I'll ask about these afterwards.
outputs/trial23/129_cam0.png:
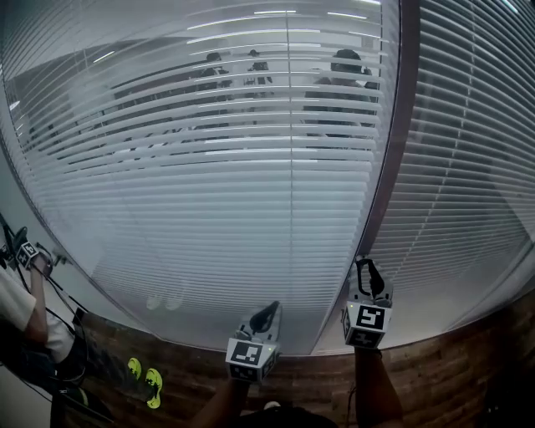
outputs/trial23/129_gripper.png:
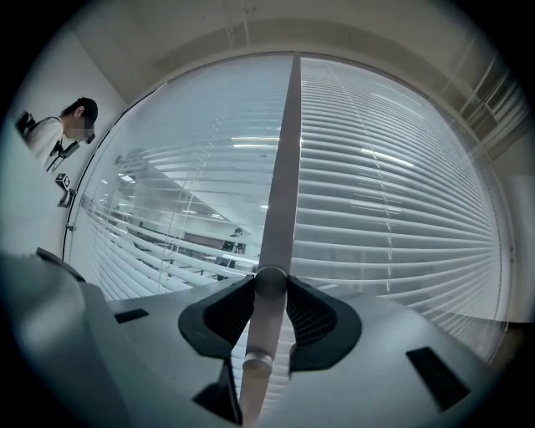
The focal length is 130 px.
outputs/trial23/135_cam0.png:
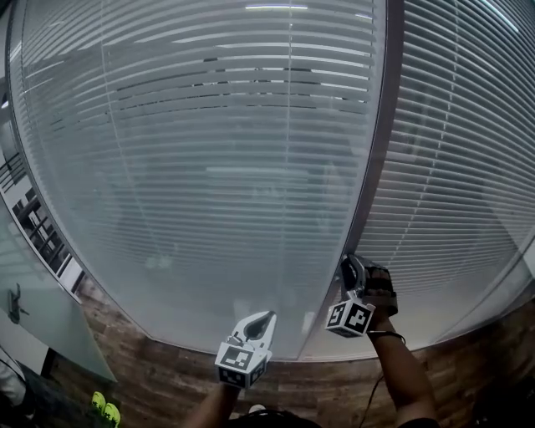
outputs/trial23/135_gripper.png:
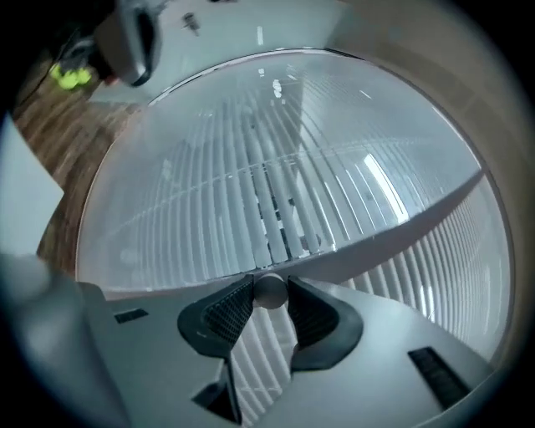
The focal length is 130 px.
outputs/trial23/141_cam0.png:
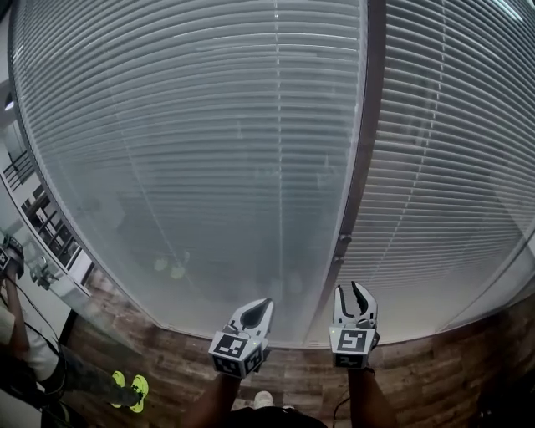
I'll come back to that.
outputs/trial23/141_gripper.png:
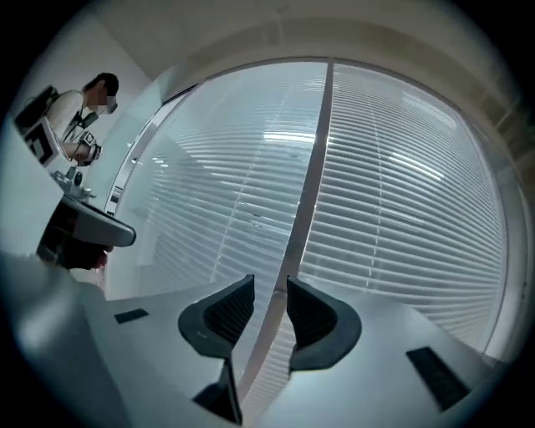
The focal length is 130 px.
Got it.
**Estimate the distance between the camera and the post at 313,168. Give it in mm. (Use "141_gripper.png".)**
Roughly 284 mm.

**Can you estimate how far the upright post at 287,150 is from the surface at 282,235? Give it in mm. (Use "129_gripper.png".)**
I get 117 mm.

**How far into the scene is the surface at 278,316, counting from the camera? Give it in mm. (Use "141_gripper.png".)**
Close to 206 mm.

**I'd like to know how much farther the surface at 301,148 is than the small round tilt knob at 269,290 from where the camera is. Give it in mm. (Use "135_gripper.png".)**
99 mm farther.

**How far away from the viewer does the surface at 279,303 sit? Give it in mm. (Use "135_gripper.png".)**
It's roughly 99 mm from the lens.

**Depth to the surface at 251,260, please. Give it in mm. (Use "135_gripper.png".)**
141 mm from the camera.

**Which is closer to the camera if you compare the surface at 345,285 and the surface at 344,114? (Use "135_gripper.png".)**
The surface at 345,285 is in front.

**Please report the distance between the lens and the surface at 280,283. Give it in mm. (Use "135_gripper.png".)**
Maybe 101 mm.

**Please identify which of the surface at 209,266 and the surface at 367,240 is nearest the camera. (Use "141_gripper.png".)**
Closer: the surface at 367,240

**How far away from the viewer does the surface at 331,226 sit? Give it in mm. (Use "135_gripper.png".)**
About 143 mm from the camera.

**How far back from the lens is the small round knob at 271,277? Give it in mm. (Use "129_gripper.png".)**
Roughly 108 mm from the viewpoint.

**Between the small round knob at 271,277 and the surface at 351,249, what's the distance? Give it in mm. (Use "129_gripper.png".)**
About 104 mm, straight-line.

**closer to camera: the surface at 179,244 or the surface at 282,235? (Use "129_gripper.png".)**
It looks like the surface at 282,235 is nearer.

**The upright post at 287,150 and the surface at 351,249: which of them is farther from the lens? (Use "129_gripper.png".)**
That would be the upright post at 287,150.

